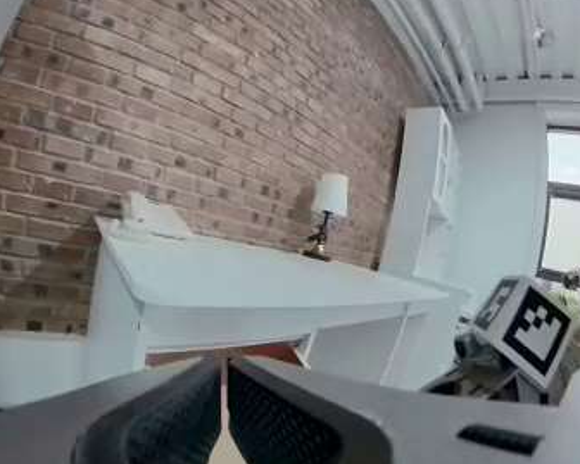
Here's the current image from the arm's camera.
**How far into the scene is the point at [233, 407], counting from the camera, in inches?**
3.7 in

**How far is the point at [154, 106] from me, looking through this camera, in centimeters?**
66.8 cm

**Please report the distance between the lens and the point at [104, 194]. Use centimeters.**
60.4 cm

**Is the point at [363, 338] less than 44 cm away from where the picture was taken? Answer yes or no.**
no

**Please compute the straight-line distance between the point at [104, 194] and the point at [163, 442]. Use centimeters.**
74.9 cm

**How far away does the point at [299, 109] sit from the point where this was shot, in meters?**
1.119 m

